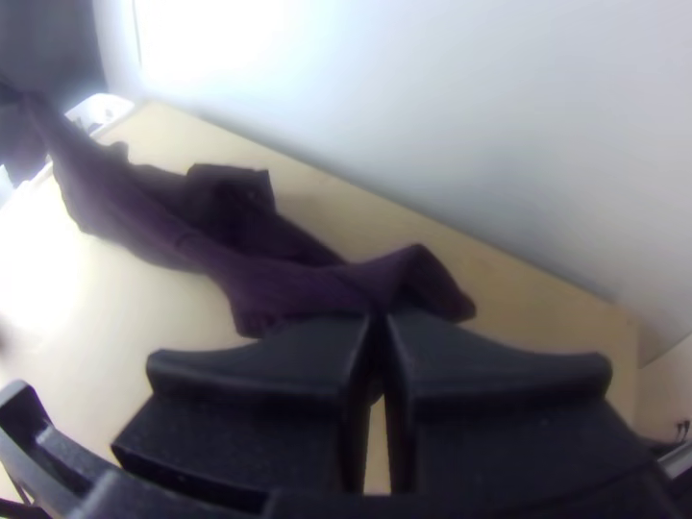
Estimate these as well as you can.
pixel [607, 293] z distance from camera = 50.8 centimetres
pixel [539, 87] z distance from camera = 35.3 centimetres
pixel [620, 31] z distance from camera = 22.7 centimetres
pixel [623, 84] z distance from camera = 27.4 centimetres
